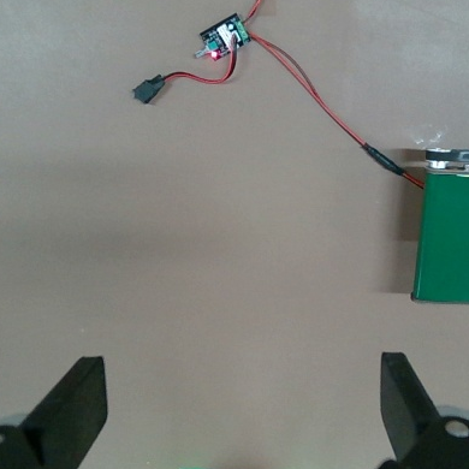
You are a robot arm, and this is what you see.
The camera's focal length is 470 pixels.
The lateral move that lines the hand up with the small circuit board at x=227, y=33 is 45 mm to the left.
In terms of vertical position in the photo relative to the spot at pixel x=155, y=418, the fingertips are further up.
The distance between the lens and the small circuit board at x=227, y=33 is 530 mm.
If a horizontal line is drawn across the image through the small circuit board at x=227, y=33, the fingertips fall below it.
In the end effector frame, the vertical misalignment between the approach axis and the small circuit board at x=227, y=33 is 207 mm up.
